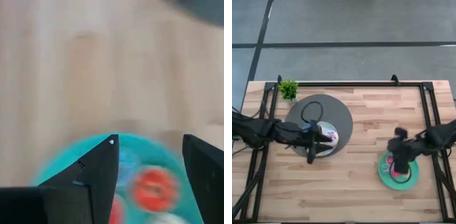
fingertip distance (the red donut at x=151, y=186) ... 5.7 in
